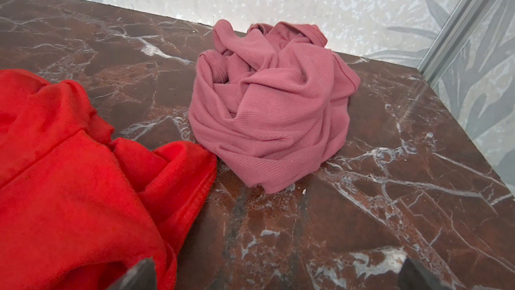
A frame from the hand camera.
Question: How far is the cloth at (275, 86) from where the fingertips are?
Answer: approx 147 millimeters

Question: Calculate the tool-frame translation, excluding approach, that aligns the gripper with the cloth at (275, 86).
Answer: right by 3 millimeters and up by 22 millimeters

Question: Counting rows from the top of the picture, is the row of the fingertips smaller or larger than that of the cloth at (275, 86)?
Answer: larger

